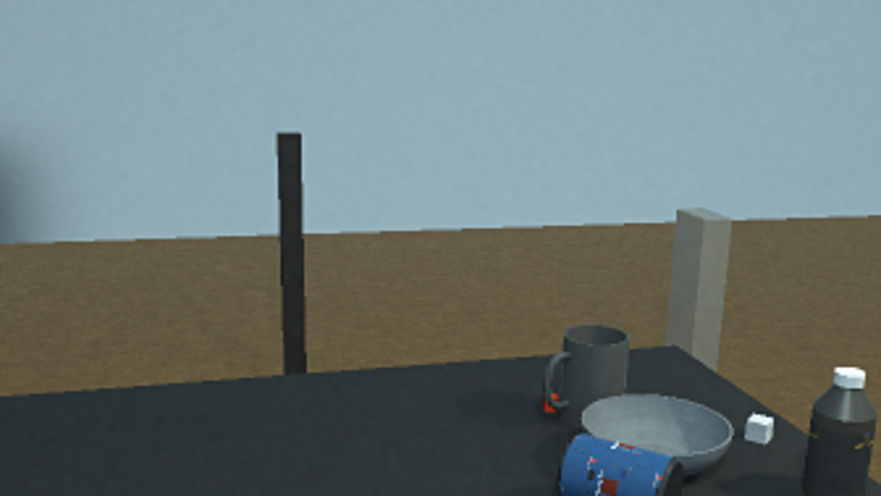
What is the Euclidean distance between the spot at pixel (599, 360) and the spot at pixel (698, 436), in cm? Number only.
14.7
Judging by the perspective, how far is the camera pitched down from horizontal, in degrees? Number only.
13
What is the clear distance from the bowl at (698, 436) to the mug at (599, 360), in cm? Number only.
1.5
